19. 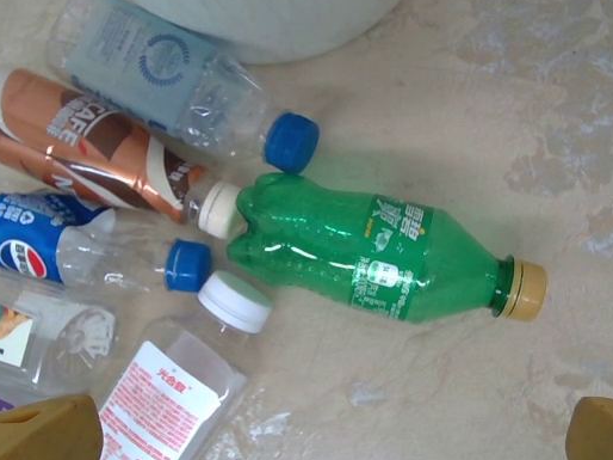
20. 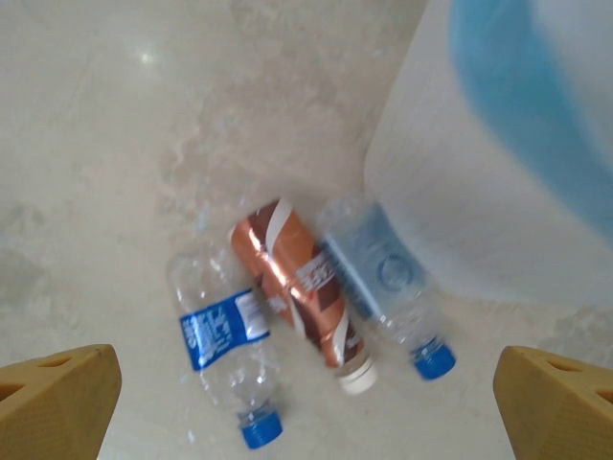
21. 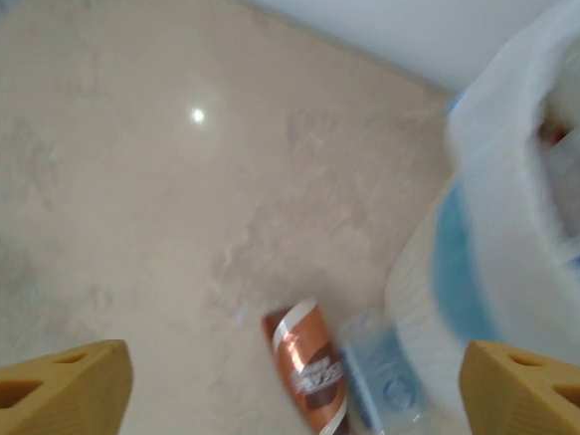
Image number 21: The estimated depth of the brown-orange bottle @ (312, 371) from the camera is 34.0 cm.
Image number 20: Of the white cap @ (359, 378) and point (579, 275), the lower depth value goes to point (579, 275).
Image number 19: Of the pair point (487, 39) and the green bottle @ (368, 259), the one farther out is point (487, 39).
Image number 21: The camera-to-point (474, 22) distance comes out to 45.5 cm.
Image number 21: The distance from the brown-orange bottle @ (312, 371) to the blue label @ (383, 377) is 6.3 cm.
